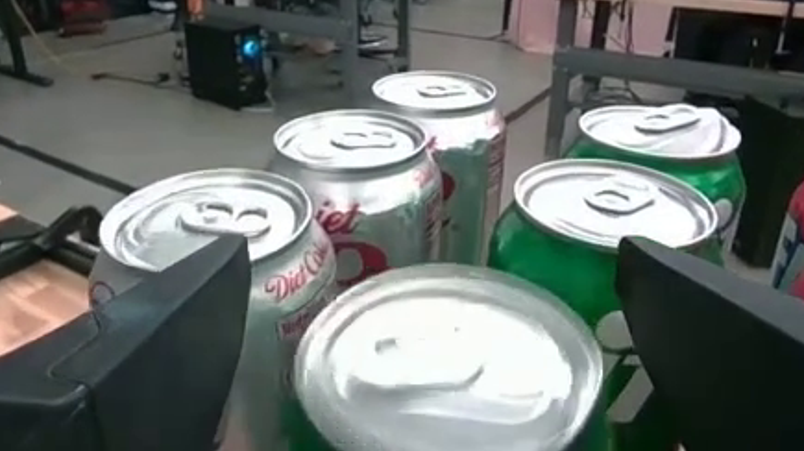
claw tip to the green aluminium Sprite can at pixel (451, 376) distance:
1.9 centimeters
